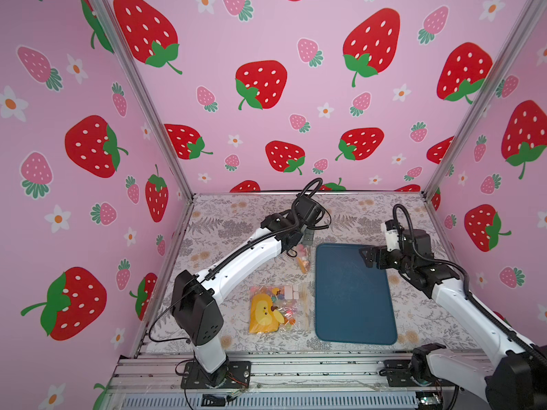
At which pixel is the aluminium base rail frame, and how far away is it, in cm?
(364, 375), 76.9 cm
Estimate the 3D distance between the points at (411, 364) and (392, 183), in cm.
80.9
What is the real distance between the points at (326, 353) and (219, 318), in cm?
48.9
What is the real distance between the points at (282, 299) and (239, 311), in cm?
15.4
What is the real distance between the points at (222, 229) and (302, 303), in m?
0.487
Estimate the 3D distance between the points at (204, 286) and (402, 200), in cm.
105.0
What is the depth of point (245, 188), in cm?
128.0
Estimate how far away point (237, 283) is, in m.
0.506
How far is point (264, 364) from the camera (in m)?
0.787
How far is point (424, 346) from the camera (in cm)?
69.6
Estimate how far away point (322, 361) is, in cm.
78.9
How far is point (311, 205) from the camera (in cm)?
60.8
